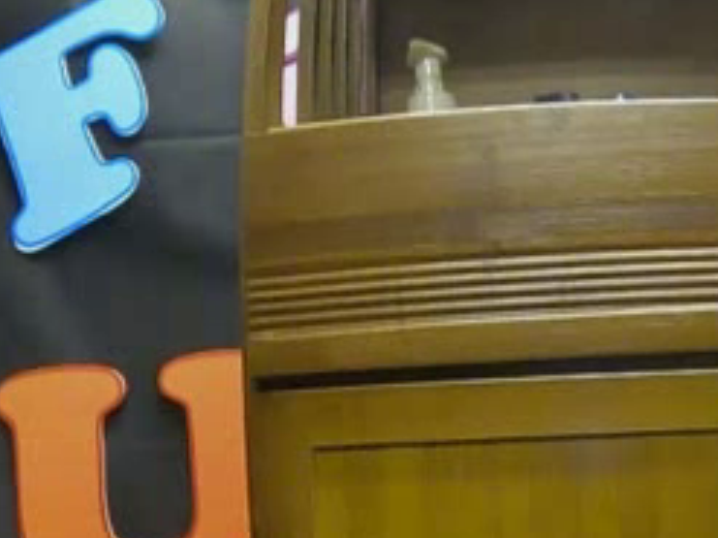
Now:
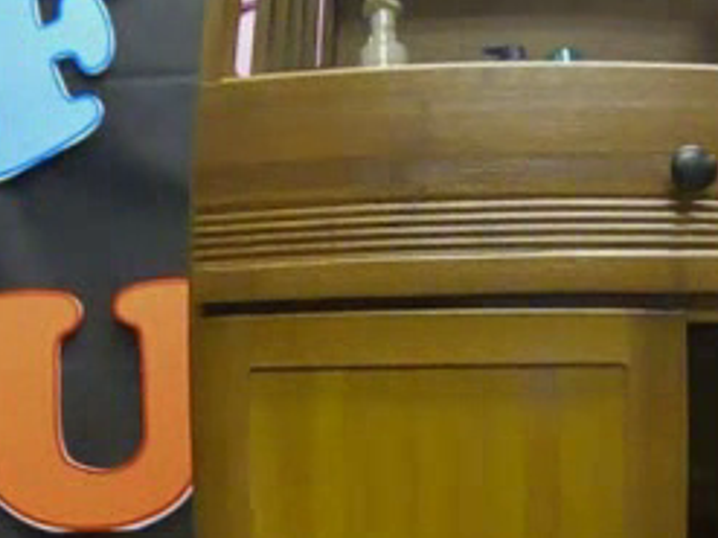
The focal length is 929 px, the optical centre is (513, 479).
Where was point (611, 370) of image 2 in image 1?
[711, 436]
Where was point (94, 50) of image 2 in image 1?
[126, 111]
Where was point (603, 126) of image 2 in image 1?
[685, 168]
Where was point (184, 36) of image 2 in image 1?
[223, 91]
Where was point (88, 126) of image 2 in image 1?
[124, 191]
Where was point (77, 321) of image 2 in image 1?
[120, 397]
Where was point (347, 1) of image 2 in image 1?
[389, 50]
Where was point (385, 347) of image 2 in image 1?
[460, 418]
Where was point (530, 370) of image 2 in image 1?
[621, 438]
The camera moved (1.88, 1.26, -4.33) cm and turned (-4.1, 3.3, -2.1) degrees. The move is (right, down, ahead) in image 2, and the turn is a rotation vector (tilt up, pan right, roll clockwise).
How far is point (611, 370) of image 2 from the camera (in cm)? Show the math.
Match in image 1: (711, 436)
Lens distortion: too large to triangulate
Depth ~ 48.7 cm
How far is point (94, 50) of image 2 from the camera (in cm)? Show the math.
Match in image 1: (126, 111)
Lens distortion: too large to triangulate
Depth ~ 86.7 cm
